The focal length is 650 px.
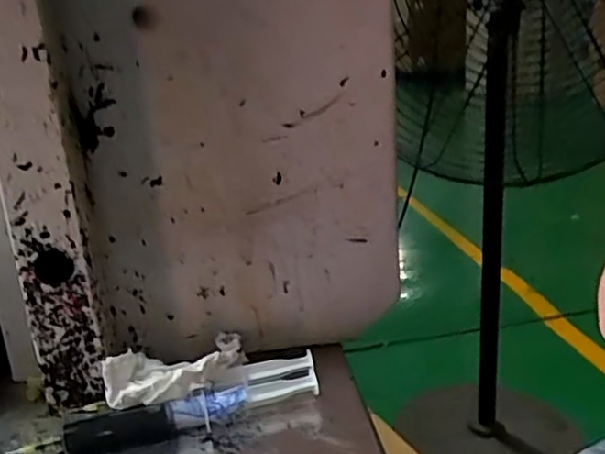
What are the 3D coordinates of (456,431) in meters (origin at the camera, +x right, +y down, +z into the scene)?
(0.374, 0.495, 1.565)

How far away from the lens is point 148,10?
37.8 cm

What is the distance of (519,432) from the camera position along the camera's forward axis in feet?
4.890

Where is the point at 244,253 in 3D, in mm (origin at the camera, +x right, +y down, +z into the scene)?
(-39, 18, 432)

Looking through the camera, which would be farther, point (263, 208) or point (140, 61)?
point (263, 208)

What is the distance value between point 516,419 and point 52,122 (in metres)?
1.422

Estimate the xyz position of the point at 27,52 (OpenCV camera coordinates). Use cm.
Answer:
(-14.2, -9.0, 33.4)

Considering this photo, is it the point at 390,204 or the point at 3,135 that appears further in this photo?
the point at 390,204

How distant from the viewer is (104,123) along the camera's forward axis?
1.284 ft

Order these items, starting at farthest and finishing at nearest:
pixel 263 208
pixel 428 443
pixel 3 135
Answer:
pixel 428 443, pixel 263 208, pixel 3 135

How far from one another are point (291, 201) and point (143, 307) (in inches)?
4.83

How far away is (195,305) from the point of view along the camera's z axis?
1.445 feet

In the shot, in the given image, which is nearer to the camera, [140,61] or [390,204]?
[140,61]

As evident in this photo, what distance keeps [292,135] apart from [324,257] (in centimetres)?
8.7

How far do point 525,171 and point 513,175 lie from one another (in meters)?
0.024

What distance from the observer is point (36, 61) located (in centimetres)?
33.7

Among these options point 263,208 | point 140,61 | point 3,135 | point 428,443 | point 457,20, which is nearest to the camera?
point 3,135

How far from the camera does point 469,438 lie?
5.005 ft

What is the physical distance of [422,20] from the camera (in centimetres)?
106.5

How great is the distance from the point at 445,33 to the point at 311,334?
33.16 inches

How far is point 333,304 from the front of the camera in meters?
0.451

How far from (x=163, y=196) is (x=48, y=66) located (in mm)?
107

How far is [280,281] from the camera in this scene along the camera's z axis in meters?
0.443
